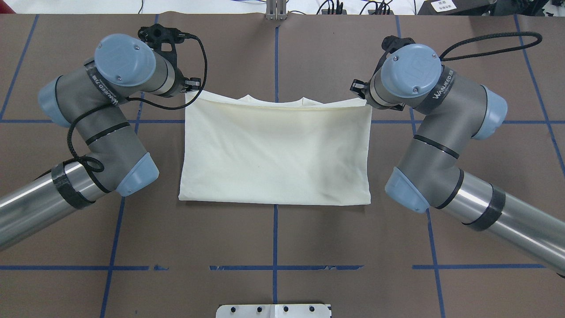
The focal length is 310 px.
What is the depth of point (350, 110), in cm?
81.5
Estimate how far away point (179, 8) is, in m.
1.187
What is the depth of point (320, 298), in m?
0.735
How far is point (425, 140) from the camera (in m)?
0.484
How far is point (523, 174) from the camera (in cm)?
85.2
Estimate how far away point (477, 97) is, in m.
0.458
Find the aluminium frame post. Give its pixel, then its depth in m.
(276, 9), 0.991 m
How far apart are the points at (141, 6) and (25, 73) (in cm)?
47.3
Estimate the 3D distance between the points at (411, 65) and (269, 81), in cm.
55.9
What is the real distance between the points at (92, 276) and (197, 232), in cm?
26.2
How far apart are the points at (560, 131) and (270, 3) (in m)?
0.939
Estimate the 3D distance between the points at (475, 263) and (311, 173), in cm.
46.2
